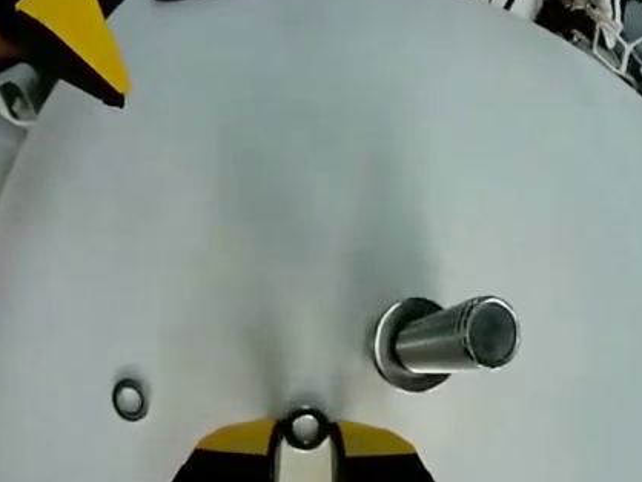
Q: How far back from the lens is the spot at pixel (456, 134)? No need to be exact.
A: 17 centimeters.
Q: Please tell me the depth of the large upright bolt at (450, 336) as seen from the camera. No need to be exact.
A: 7 centimeters.
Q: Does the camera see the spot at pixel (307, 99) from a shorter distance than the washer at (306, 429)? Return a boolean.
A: False
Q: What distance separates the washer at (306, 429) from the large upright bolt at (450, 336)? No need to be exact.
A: 7 centimeters.
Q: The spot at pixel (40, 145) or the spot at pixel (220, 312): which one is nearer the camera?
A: The spot at pixel (220, 312).
